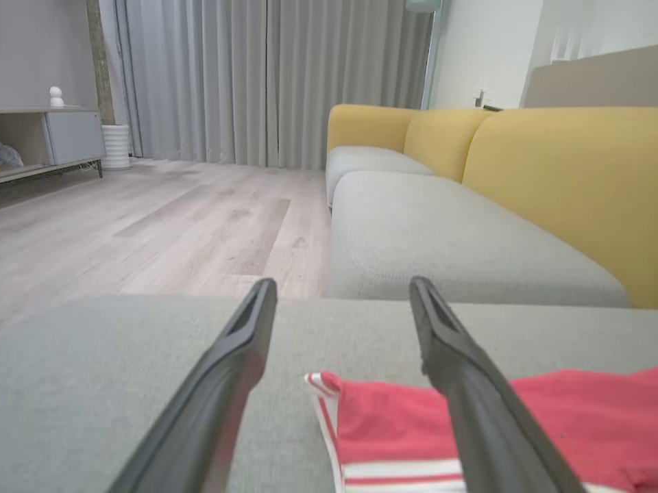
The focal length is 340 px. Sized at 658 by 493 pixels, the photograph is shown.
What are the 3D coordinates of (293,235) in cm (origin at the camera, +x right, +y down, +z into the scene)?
(-17.9, -5.3, 169.1)

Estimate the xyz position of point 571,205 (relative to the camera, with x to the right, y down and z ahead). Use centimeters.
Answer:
(64.4, -10.9, 85.9)

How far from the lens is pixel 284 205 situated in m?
2.195

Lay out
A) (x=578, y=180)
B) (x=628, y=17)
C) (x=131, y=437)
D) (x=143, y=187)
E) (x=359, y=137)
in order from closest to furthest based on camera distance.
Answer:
(x=131, y=437) → (x=578, y=180) → (x=628, y=17) → (x=143, y=187) → (x=359, y=137)

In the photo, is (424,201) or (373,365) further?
(424,201)

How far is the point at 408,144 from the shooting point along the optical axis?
2561mm

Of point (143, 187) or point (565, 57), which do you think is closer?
point (565, 57)

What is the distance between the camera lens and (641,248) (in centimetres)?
64.8

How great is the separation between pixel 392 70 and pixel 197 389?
148.74 inches

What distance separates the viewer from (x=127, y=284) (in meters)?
1.144

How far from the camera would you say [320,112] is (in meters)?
3.457

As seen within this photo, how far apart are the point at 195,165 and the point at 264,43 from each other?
133.5 cm

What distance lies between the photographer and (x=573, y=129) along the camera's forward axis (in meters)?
0.911

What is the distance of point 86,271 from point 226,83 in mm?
2723

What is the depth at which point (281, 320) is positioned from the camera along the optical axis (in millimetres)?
361

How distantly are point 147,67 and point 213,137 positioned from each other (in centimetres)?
85.5

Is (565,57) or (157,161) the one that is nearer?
(565,57)

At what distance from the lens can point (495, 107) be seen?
189.6 centimetres

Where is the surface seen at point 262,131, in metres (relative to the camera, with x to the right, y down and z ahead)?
(-0.682, -1.178, 3.503)

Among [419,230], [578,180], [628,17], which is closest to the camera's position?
[419,230]

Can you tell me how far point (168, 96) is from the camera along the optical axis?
3.374m

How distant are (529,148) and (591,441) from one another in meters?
1.113

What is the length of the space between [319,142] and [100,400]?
3516 mm
